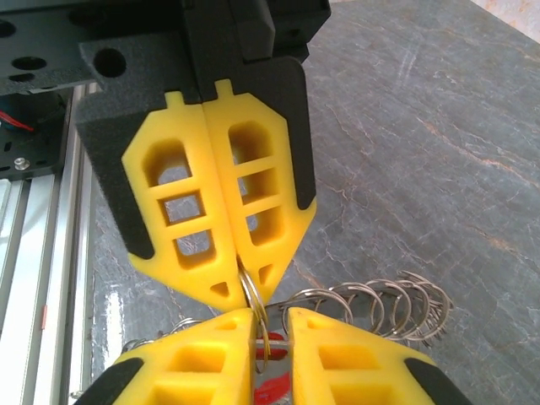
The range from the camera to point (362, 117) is 416 mm.
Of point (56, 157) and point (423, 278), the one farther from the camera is point (56, 157).
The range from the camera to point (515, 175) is 360 mm.
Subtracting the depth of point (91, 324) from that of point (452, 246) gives 50 mm.
